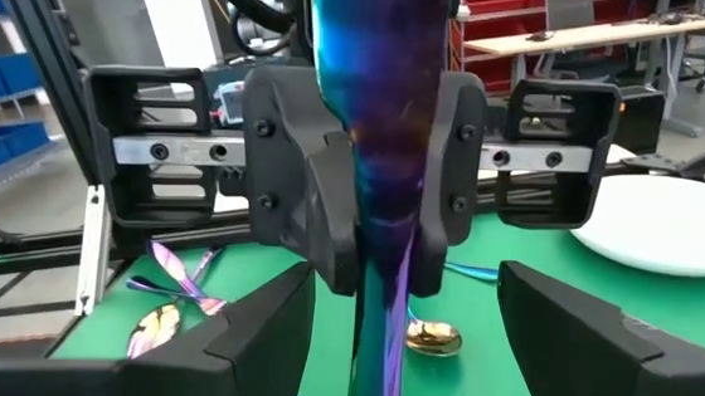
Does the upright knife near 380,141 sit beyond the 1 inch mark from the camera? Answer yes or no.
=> yes
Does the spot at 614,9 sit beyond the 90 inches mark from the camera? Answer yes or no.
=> yes
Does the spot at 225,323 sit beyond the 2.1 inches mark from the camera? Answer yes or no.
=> yes
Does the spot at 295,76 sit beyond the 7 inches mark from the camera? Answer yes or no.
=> no
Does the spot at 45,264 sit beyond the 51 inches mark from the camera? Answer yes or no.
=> no
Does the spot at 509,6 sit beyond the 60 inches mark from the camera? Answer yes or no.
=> yes
